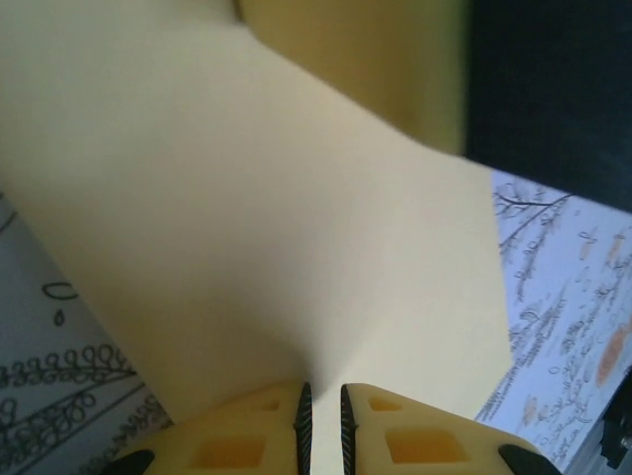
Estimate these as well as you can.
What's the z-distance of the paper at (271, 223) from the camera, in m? 0.078
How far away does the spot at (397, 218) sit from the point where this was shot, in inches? 3.9
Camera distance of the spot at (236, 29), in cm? 6.5
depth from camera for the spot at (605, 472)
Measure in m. 0.340
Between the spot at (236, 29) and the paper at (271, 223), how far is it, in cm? 3.2
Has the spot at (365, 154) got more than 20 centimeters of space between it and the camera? nope
